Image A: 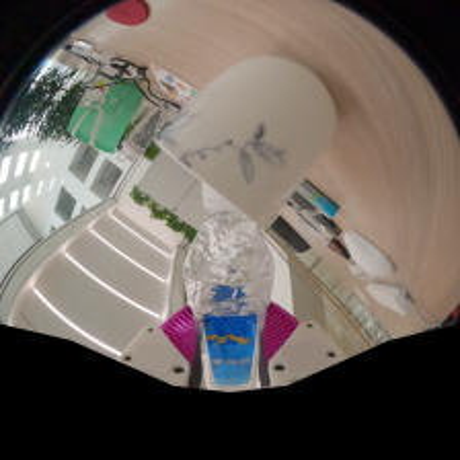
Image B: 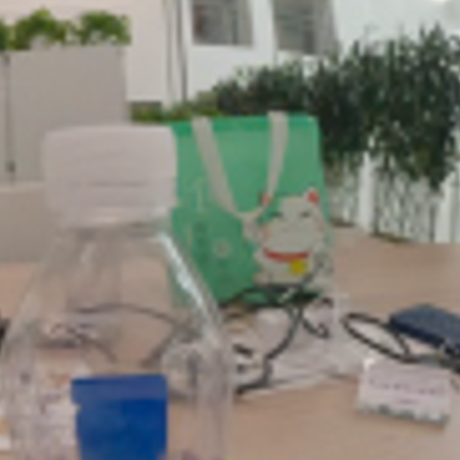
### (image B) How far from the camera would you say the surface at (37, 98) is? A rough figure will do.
Roughly 254 cm

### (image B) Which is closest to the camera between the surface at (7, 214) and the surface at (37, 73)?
The surface at (7, 214)

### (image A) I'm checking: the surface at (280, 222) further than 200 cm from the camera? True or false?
False

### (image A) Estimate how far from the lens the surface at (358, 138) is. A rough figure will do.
Roughly 10 cm

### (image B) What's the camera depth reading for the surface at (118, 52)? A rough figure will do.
Roughly 267 cm

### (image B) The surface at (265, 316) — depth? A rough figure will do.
Roughly 51 cm

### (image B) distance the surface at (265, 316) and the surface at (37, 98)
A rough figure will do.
Roughly 255 cm

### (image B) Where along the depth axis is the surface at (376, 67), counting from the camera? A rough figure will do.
Roughly 305 cm

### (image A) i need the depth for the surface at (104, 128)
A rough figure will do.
Roughly 41 cm

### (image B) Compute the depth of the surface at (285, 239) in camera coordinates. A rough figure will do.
Roughly 59 cm

